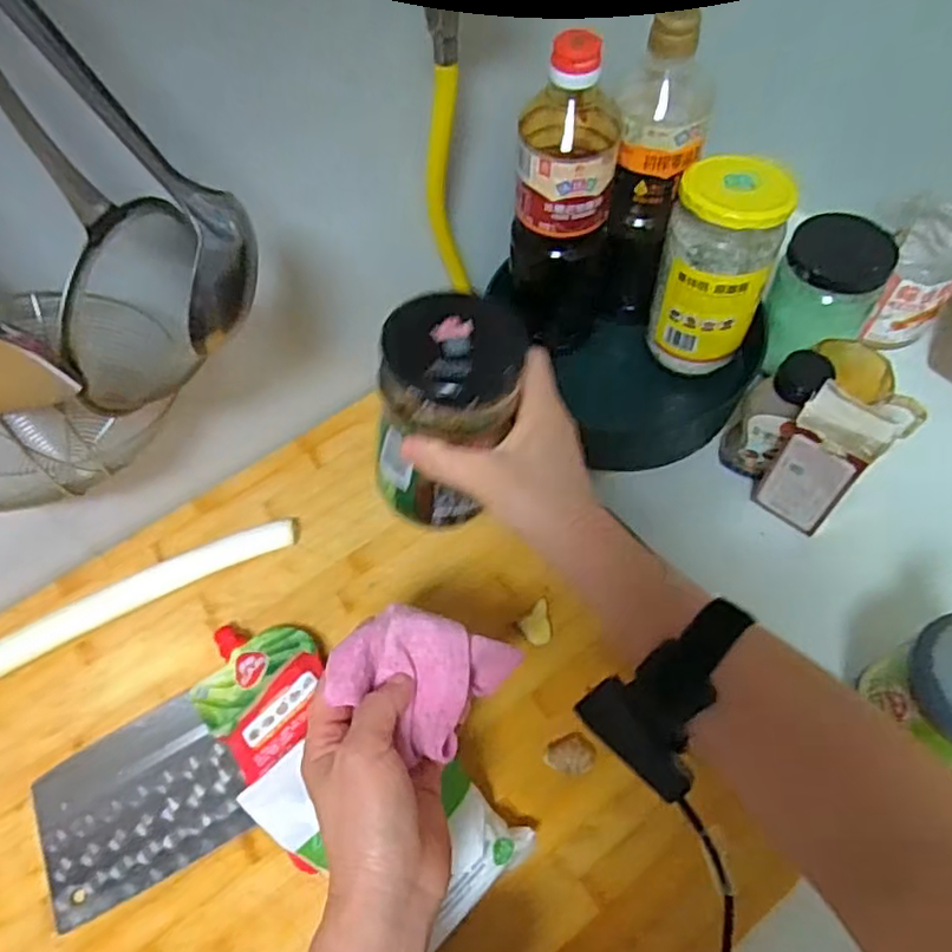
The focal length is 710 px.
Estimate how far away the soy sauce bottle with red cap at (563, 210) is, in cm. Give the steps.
Opposite edges: (577, 28), (553, 353)
Physical span ≈ 26.1 cm
Span in pixels = √((577 - 553)² + (353 - 28)²) = 326 px
Depth = focal length × physical span / span in pixels = 710 × 26.1 / 326 = 56.8 cm
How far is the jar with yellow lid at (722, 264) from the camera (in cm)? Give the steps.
Opposite edges: (751, 156), (678, 373)
Physical span ≈ 18.9 cm
Span in pixels = √((751 - 678)² + (373 - 156)²) = 229 px
Depth = focal length × physical span / span in pixels = 710 × 18.9 / 229 = 58.6 cm
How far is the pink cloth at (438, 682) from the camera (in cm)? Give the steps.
Opposite edges: (327, 660), (457, 750)
Physical span ≈ 9.0 cm
Span in pixels = √((457 - 327)² + (750 - 660)²) = 158 px
Depth = focal length × physical span / span in pixels = 710 × 9.0 / 158 = 40.4 cm
